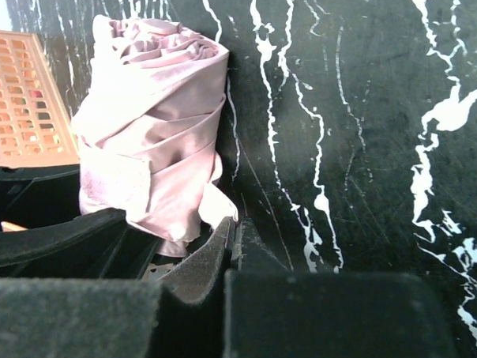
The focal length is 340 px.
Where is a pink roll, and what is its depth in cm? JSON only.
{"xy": [145, 121], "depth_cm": 14.4}
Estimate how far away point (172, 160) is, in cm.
16.3
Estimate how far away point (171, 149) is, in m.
0.158
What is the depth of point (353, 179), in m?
0.123
